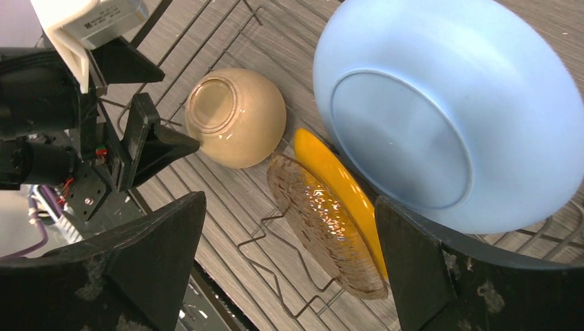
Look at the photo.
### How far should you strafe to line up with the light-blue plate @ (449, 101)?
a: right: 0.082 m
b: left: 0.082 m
a

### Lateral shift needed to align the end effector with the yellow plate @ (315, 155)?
right: 0.018 m

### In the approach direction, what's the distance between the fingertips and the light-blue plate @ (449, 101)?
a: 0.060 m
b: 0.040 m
b

